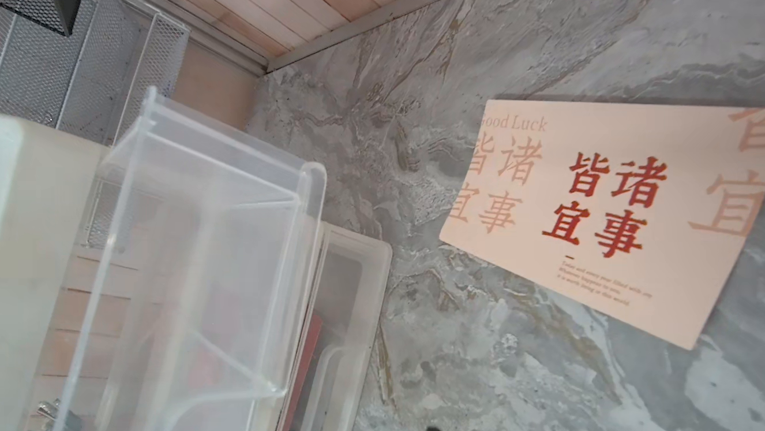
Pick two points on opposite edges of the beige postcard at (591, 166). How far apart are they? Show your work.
True size ~ 14.6 cm
Edge pixels: (482, 121), (748, 232)
Size in pixels = sqrt((748 - 482)**2 + (232 - 121)**2) = 288 px
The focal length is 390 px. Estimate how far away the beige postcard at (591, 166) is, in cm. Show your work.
Distance from the camera = focal length * true size / size in pixels = 390 * 14.6 / 288 = 19.8 cm
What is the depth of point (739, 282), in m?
0.147
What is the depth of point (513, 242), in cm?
22.4
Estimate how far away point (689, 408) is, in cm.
15.0
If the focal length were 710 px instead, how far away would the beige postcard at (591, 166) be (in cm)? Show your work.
Distance from the camera = focal length * true size / size in pixels = 710 * 14.6 / 288 = 36.0 cm
